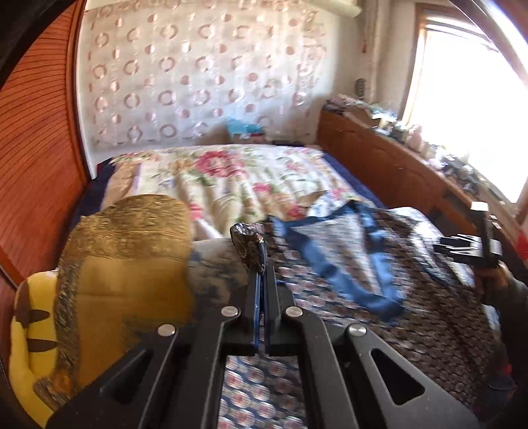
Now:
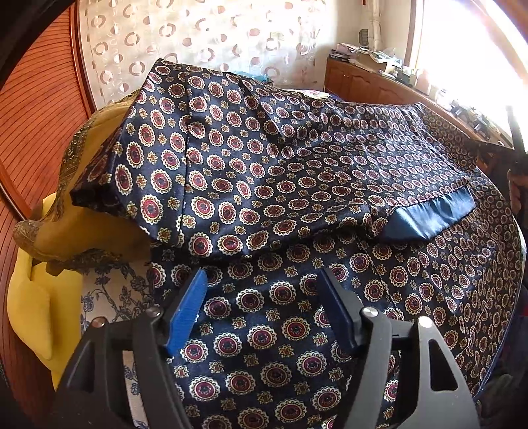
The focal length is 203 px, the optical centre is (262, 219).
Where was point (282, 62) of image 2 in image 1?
[277, 112]
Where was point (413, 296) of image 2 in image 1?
out of view
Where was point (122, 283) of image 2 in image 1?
out of view
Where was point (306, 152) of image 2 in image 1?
hidden
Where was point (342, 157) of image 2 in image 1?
hidden
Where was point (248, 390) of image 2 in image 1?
out of view
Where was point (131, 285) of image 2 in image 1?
out of view
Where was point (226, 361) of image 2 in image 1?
out of view
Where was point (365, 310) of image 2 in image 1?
on the gripper
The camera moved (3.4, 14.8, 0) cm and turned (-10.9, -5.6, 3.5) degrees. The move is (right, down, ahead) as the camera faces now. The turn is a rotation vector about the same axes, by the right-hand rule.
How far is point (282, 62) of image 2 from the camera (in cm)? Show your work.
In image 1: (277, 112)
Lens distortion: too large to triangulate
Depth ≈ 150.1 cm
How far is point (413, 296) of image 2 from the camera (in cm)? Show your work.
In image 1: out of view, so can't triangulate
Depth ≈ 10.4 cm
